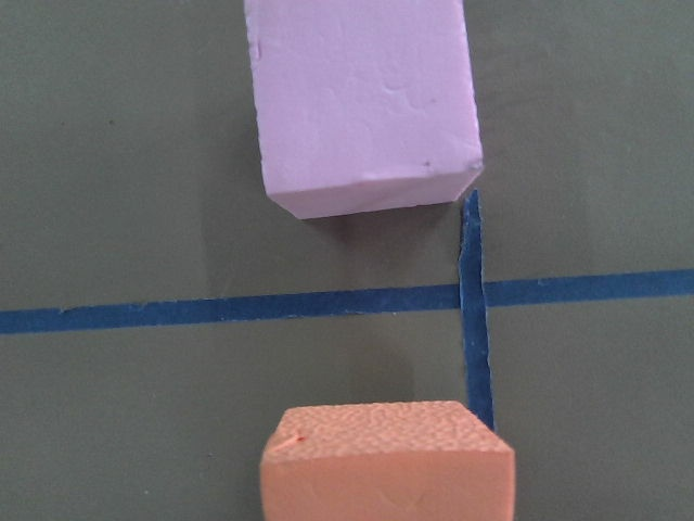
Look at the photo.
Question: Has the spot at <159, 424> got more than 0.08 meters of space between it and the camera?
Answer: Yes

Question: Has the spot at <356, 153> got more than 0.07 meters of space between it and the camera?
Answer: Yes

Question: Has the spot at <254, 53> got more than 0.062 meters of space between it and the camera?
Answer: Yes

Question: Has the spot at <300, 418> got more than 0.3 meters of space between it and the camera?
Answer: No

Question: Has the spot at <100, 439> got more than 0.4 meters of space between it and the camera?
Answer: No

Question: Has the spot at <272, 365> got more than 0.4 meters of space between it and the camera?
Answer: No

